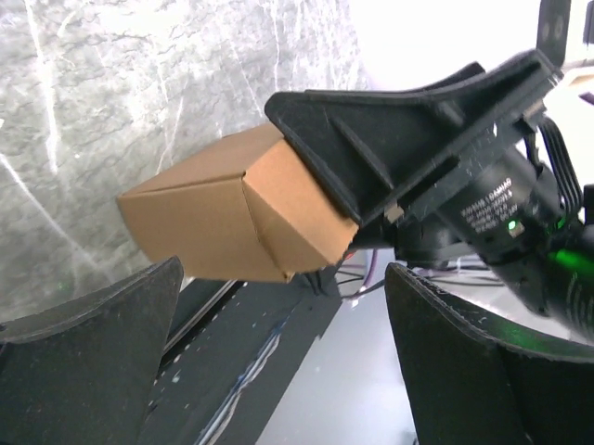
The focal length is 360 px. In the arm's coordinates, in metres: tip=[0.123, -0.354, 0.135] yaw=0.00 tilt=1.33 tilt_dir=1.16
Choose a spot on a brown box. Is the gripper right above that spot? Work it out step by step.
Brown box: at (242, 212)
Spot straight below the gripper: (112, 276)
Gap right in the image: about -0.002 m
Gap up in the image: about 0.025 m
Image right, in the arm's axes = (cos(yaw), sin(yaw)) = (cos(0.00), sin(0.00)) = (1.000, 0.000)
Image up, in the arm's axes = (-sin(yaw), cos(yaw)) = (0.000, 1.000)
Move = gap right * image right + gap up * image up = -0.002 * (1.000, 0.000) + 0.025 * (0.000, 1.000) = (-0.002, 0.025) m
Target = tip + move = (0.123, -0.354) + (-0.002, 0.025) = (0.121, -0.329) m
Length of the move = sqrt((-0.002)^2 + 0.025^2) = 0.025 m
Lined up (within 0.02 m)? 0.025 >= 0.02, so no
